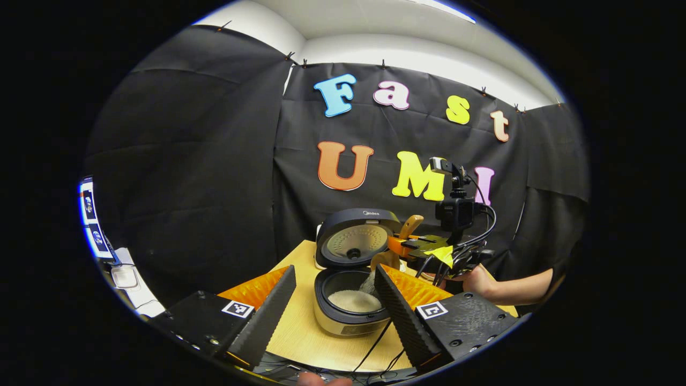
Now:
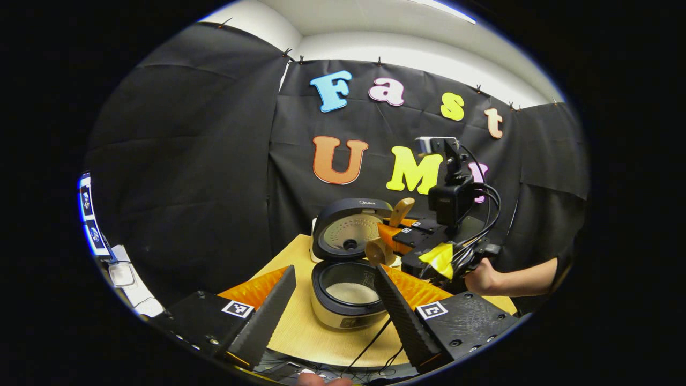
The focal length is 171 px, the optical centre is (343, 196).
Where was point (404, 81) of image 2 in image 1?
[409, 84]
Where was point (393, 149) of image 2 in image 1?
[399, 154]
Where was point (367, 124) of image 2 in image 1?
[372, 129]
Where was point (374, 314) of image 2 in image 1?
[375, 323]
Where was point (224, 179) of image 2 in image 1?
[229, 185]
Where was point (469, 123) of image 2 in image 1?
[475, 126]
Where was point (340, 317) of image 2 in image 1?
[341, 325]
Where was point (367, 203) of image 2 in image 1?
[371, 213]
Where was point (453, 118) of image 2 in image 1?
[459, 122]
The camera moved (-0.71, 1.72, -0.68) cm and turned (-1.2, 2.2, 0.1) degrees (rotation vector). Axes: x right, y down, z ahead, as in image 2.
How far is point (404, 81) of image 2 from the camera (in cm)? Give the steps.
Match in image 1: (409, 84)
Lens distortion: too large to triangulate
Estimated depth ≈ 80.4 cm
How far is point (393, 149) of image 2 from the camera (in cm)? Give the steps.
Match in image 1: (399, 154)
Lens distortion: too large to triangulate
Estimated depth ≈ 92.9 cm
